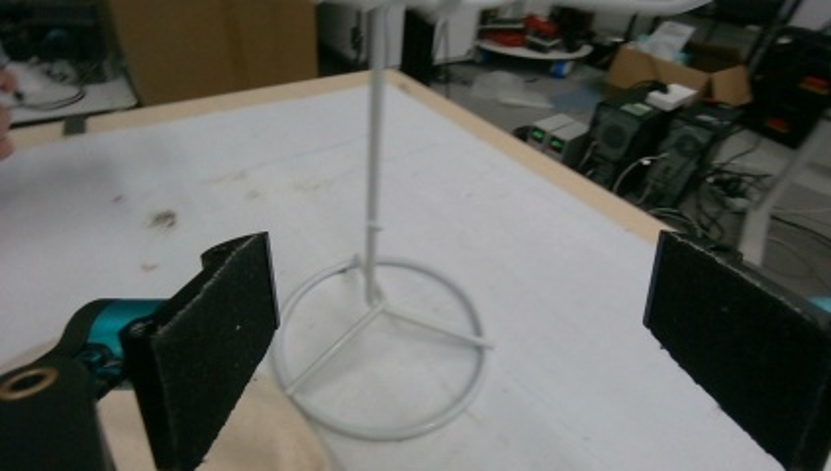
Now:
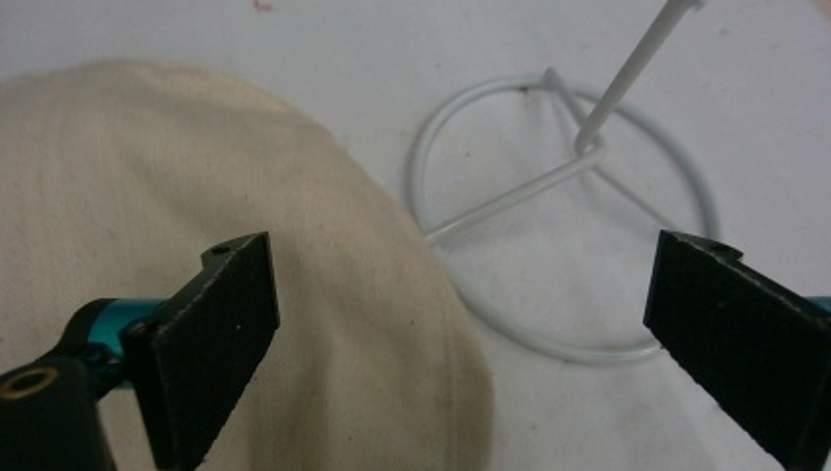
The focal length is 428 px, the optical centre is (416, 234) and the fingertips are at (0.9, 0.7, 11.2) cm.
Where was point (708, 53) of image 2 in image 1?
[460, 211]
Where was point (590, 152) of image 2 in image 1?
[378, 302]
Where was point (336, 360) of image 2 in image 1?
out of view
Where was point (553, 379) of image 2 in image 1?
[391, 456]
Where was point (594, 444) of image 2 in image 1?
out of view
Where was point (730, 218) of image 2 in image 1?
[488, 316]
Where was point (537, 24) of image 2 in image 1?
[345, 225]
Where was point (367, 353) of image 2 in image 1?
out of view
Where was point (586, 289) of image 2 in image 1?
[405, 389]
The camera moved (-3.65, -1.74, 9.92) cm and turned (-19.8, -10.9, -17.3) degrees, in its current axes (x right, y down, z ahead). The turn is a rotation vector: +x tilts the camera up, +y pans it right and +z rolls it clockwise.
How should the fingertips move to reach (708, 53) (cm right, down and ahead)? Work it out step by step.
In image 1: (460, 211)
Lens distortion: small
Without the rotation = (460, 211) rotated by (19.8, 10.9, 17.3) degrees = (581, 81)
Parallax in x = 581 - 708 = -127 px
Pixels from centre = 581 - 416 = 165 px
Depth = (focal length × move right - pixels from centre × move ahead) / parallax = (428 × (-3.65) - 165 × 9.92) / (-127) = (-1562.2 - 1636.8) / (-127) = -3199 / (-127) = 25.2 cm
Right of the camera ≈ 17.4 cm
Down from the camera ≈ -10.8 cm
From the fingertips = (right, down, depth) - fingertips = (17.4, -10.8, 25.2) - (0.9, 0.7, 11.2) = (16.5, -11.5, 14.0) cm
Between the fingers? no
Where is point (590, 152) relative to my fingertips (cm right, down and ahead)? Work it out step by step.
In image 1: (378, 302)
Lens distortion: small
Without the rotation = (378, 302) rotated by (19.8, 10.9, 17.3) degrees = (463, 152)
Parallax in x = 463 - 590 = -127 px
Pixels from centre = 463 - 416 = 47 px
Depth = (focal length × move right - pixels from centre × move ahead) / parallax = (428 × (-3.65) - 47 × 9.92) / (-127) = (-1562.2 - 466.24) / (-127) = -2028.44 / (-127) = 16.0 cm
Right of the camera = (x - centre x) × depth / focal length = (590 - 416) × 16.0 / 428 = 6.5 cm
Down from the camera = (y - centre y) × depth / focal length = (152 - 234) × 16.0 / 428 = -3.1 cm
From the fingertips = (right, down, depth) - fingertips = (6.5, -3.1, 16.0) - (0.9, 0.7, 11.2) = (5.6, -3.8, 4.8) cm
Between the fingers? no
